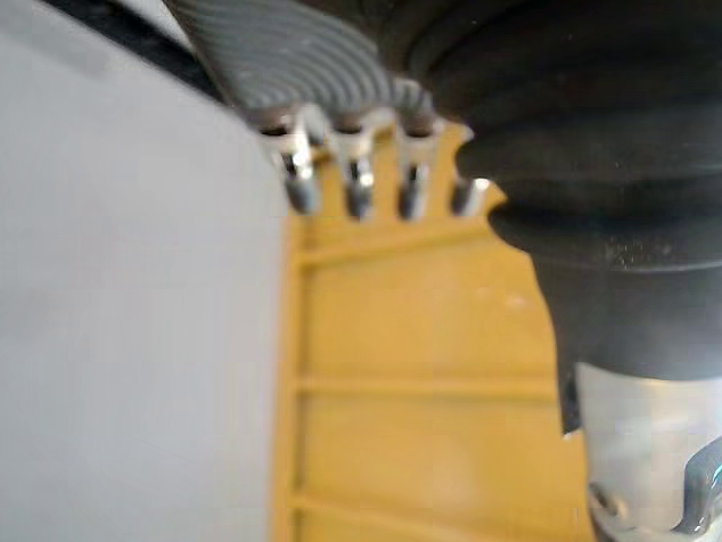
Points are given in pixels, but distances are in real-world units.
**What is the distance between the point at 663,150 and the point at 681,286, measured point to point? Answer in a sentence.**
From the point at 663,150 to the point at 681,286 it is 1.2 inches.

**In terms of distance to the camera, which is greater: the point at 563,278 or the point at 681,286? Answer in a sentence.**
From the camera's viewpoint, the farther of the point at 563,278 and the point at 681,286 is the point at 563,278.

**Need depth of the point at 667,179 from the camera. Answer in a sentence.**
Looking through the camera, the point at 667,179 is about 2.1 inches away.

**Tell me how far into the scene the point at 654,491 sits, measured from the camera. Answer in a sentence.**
In this image, the depth of the point at 654,491 is roughly 3.3 inches.

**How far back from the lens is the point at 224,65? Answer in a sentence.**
The camera's distance to the point at 224,65 comes out to 3.3 inches.

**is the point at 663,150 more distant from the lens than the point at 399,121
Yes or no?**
no

